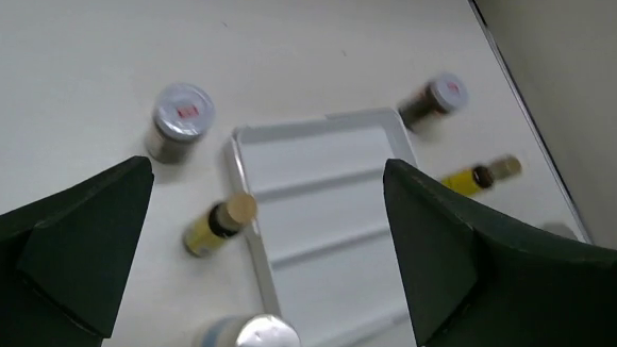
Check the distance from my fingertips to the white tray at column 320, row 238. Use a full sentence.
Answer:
The gap between the jaw tips and the white tray at column 320, row 238 is about 412 millimetres.
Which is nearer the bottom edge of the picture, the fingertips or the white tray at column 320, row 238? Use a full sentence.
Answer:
The white tray at column 320, row 238 is closer to the bottom edge than the fingertips.
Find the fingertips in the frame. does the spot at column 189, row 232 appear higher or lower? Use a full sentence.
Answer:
In the frame, the spot at column 189, row 232 appears lower than the fingertips.
